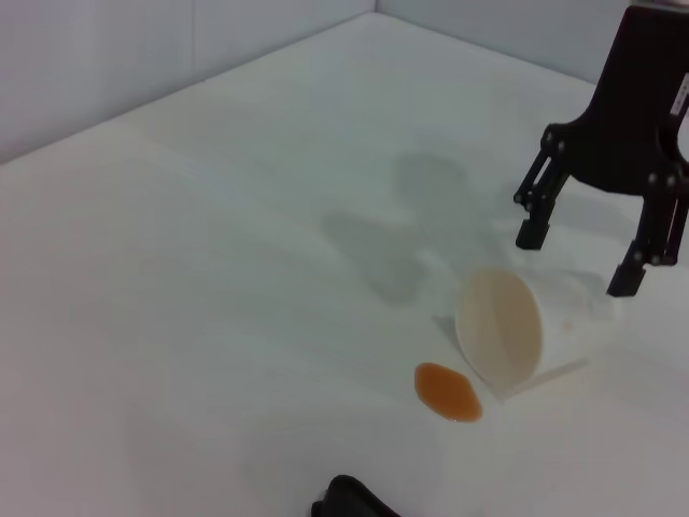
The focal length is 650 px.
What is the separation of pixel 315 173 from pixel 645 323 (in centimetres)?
27.7

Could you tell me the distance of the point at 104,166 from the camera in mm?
503

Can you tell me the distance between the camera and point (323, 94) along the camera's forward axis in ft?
2.226

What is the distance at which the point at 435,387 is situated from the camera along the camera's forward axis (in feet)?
1.266

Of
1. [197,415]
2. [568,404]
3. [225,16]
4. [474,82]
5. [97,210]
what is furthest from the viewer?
[474,82]

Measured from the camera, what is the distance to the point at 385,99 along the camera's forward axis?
69.7cm

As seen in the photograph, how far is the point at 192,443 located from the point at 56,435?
0.063 metres

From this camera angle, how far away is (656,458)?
375mm

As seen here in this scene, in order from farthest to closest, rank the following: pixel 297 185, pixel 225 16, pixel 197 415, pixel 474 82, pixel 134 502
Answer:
pixel 474 82 → pixel 225 16 → pixel 297 185 → pixel 197 415 → pixel 134 502

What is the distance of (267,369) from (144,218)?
0.160m

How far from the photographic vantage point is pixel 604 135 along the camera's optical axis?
352mm

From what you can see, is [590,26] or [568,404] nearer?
[568,404]

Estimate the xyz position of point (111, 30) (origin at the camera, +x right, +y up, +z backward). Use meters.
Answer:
(-0.179, 0.183, -0.525)

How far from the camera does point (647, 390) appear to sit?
0.417m

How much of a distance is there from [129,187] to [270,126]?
0.163 meters

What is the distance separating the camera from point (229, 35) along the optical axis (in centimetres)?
66.0

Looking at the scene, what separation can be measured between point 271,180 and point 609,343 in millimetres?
279

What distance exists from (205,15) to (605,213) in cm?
40.7

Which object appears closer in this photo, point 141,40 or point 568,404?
point 568,404

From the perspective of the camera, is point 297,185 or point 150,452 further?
point 297,185

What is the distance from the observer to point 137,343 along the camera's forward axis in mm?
371

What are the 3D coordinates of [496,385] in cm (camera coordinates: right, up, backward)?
(9.6, -7.4, -39.6)

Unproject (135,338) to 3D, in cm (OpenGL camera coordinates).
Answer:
(-11.4, -4.4, -37.3)
